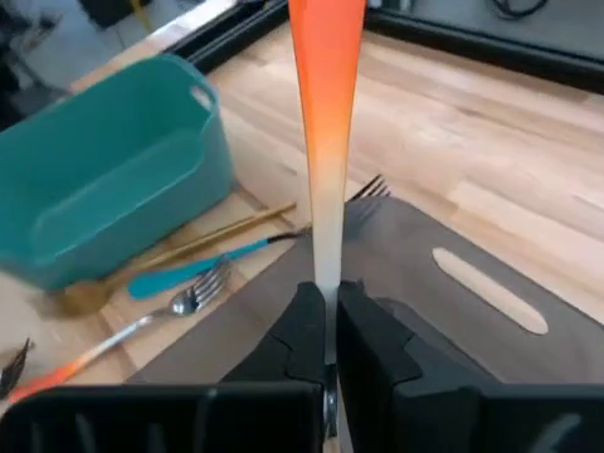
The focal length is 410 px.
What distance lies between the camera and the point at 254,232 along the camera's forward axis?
1.040ft

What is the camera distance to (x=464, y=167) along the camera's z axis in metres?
0.31

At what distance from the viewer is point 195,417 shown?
0.04 metres

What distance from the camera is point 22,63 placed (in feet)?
1.24

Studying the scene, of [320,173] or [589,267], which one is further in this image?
[589,267]

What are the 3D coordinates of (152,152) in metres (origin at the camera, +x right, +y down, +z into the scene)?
(-0.146, -0.072, 0.399)

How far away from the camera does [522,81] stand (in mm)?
359

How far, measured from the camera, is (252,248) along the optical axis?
304 millimetres

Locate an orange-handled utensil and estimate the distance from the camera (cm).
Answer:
(327,102), 10.5 cm

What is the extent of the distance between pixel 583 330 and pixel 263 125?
0.990ft

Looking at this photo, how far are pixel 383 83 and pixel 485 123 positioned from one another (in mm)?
110

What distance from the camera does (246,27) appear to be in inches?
19.76

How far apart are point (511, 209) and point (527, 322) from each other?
0.274 ft

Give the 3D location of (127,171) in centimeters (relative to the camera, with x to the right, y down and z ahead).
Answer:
(-16.8, -5.3, 39.1)

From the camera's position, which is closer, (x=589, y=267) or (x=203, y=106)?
(x=589, y=267)

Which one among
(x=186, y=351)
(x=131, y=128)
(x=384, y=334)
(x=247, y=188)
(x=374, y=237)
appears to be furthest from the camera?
(x=131, y=128)

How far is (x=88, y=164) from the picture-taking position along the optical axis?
1.235 ft

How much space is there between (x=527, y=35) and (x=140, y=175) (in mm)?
387
